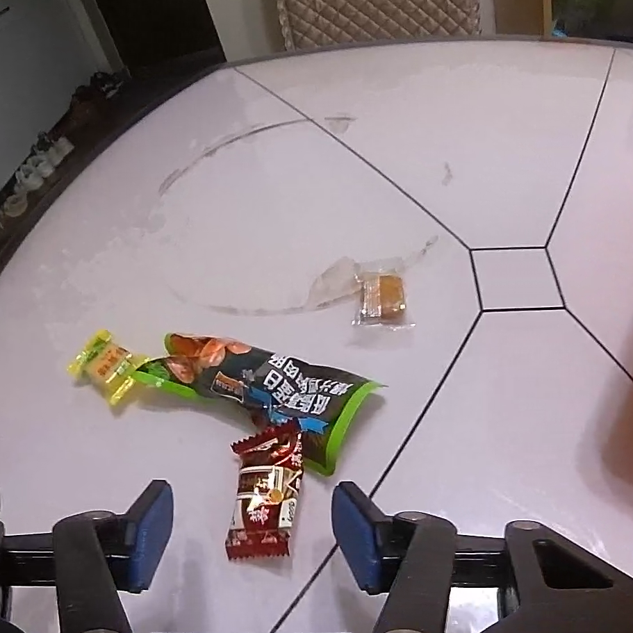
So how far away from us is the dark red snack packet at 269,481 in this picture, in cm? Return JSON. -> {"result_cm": 19}
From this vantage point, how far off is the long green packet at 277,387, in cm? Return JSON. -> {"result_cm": 21}
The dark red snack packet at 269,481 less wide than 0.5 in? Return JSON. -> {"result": false}
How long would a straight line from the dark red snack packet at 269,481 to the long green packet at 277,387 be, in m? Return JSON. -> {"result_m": 0.04}
